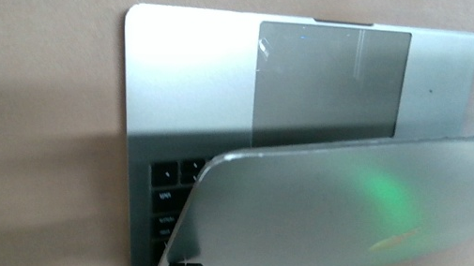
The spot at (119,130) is 0.0 cm above the table.
